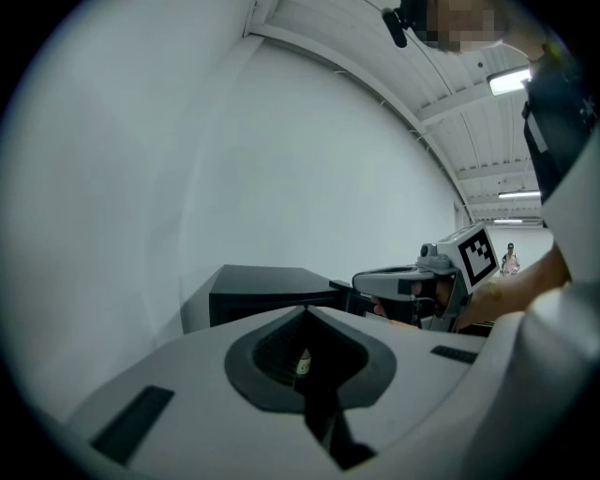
Of the dark fridge located at (262, 287) and the surface at (200, 171), which lies nearer to the camera?
Options: the dark fridge located at (262, 287) | the surface at (200, 171)
the dark fridge located at (262, 287)
Tell me how far into the scene the surface at (395, 282) sits, measured from the camera.
Options: 8.0 centimeters | 4.1 centimeters | 2.1 centimeters | 15.5 centimeters
15.5 centimeters
nearer the camera? the surface at (174, 212) or the surface at (279, 307)
Options: the surface at (174, 212) | the surface at (279, 307)
the surface at (279, 307)
Work out whether the surface at (194, 315) or the surface at (412, 159) is the more distant one.
Options: the surface at (412, 159) | the surface at (194, 315)
the surface at (412, 159)
Tell me the distance from the camera to the surface at (262, 205).
Options: 62.6 centimeters | 39.6 centimeters
62.6 centimeters
Can you estimate how far the surface at (262, 205) is from the dark fridge located at (262, 287)?
Options: 192.6 centimeters | 88.1 centimeters | 420.7 centimeters | 40.3 centimeters
40.3 centimeters
